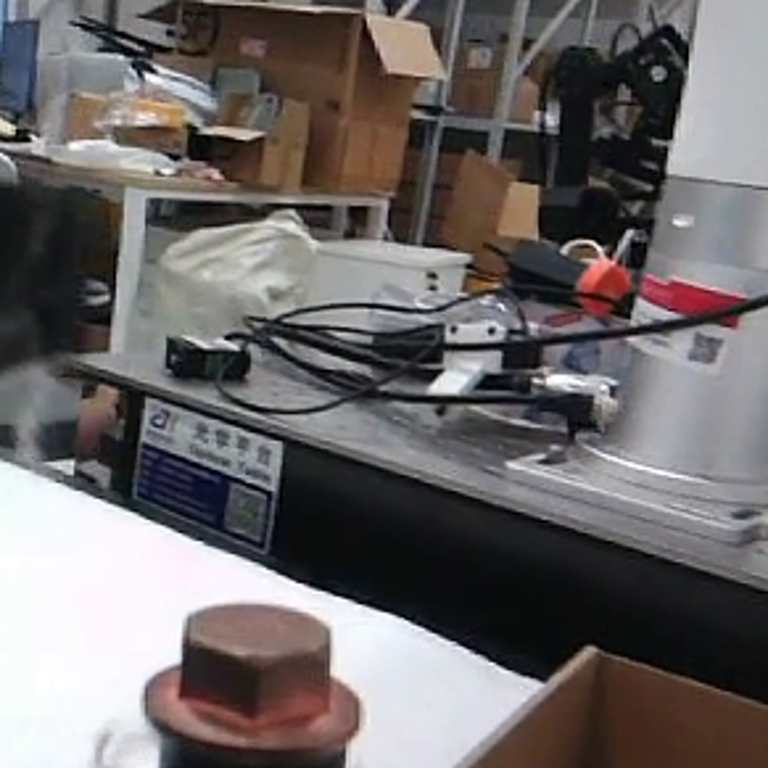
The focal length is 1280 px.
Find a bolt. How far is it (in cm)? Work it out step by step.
Location: (252, 661)
Endpoints: (180, 666), (328, 666)
Size in pixels = 328 - 180 = 148 px
Real size ≈ 1.3 cm
Distance = focal length * real size / size in pixels = 1280 * 1.3 / 148 = 11.2 cm
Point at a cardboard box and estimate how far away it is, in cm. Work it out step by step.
Location: (494, 207)
Endpoints: (472, 262), (511, 170)
Size in pixels = sqrt((511 - 472)^2 + (262 - 170)^2) = 100 px
Real size ≈ 22.9 cm
Distance = focal length * real size / size in pixels = 1280 * 22.9 / 100 = 293.1 cm
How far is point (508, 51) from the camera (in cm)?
348.9
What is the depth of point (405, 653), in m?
0.561
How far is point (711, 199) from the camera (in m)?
0.594
